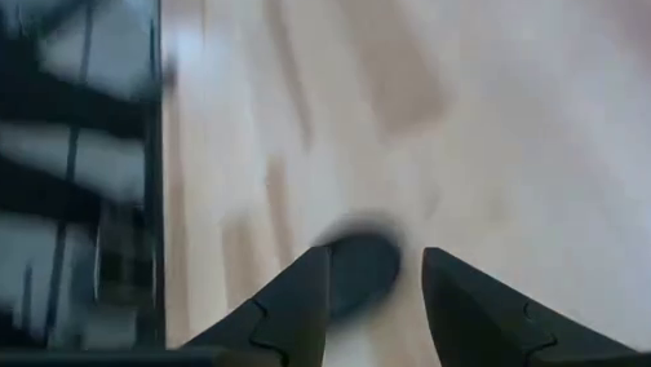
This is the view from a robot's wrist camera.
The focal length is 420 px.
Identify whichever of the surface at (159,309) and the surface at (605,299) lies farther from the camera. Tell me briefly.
The surface at (159,309) is the more distant one.
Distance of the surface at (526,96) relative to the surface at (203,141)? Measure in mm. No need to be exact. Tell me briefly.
Just about 254 mm.
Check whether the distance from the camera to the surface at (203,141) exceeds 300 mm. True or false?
True.
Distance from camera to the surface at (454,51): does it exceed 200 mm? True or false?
True.
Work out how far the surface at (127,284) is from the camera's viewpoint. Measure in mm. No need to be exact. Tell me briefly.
280 mm.
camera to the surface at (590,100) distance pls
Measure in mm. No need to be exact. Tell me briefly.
It's 208 mm away.
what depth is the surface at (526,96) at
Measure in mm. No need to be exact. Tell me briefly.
Roughly 227 mm from the viewpoint.
